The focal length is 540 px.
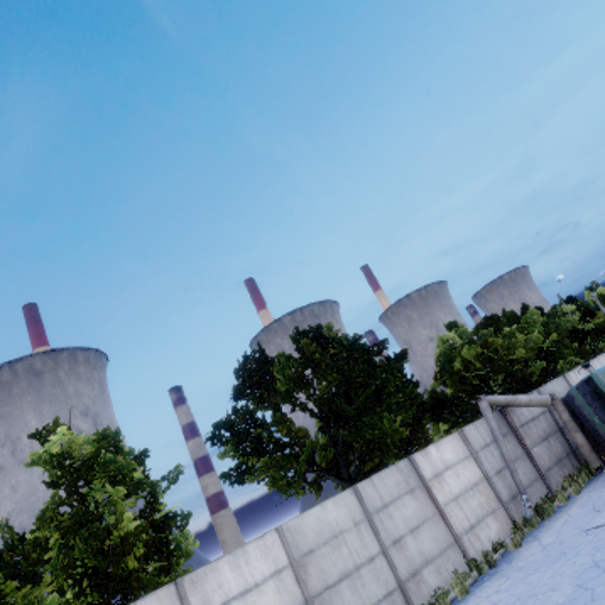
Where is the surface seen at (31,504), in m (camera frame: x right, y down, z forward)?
(-38.53, 28.59, 81.08)

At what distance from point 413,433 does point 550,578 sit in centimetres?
1535

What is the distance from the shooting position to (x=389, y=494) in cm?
1733

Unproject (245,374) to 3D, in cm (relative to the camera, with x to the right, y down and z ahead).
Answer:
(-229, 292, 2276)

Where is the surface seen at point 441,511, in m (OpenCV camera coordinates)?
(4.54, 6.69, 17.92)

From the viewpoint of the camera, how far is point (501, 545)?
17278mm

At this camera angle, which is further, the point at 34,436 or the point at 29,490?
the point at 29,490

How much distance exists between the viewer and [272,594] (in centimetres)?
1379

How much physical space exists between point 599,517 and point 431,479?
16.6 ft

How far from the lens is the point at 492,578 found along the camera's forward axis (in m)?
15.4

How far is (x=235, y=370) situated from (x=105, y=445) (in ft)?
26.2

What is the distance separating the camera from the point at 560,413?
71.8 ft

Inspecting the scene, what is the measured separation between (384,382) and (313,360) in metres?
3.14

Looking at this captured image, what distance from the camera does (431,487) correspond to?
720 inches

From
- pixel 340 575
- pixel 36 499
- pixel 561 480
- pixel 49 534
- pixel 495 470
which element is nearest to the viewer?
pixel 49 534

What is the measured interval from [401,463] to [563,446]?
9.06 metres

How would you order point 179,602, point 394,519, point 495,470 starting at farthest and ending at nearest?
point 495,470
point 394,519
point 179,602

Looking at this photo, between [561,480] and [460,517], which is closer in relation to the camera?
[460,517]

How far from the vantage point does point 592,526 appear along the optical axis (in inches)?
576

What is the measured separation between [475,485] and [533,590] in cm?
666

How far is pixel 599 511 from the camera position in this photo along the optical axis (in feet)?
52.9

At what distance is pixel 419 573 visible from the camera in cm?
1628

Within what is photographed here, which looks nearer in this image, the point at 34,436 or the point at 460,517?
the point at 34,436
